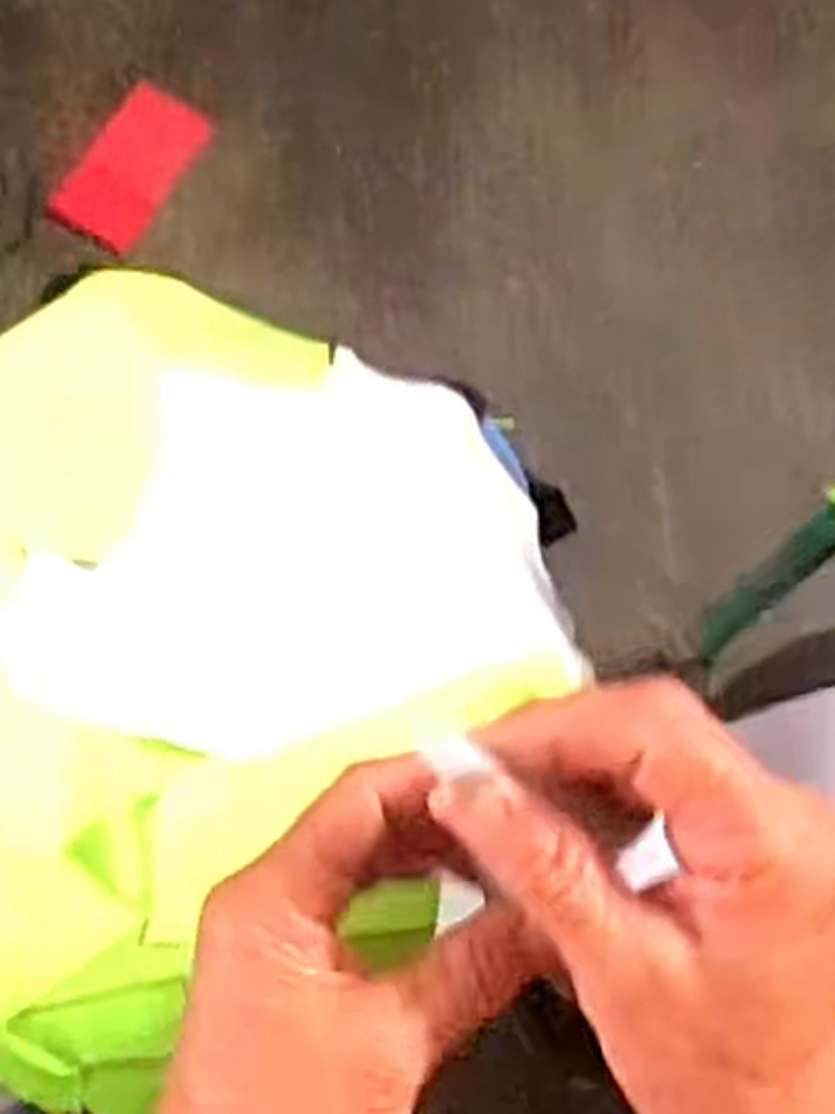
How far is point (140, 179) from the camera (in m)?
1.086
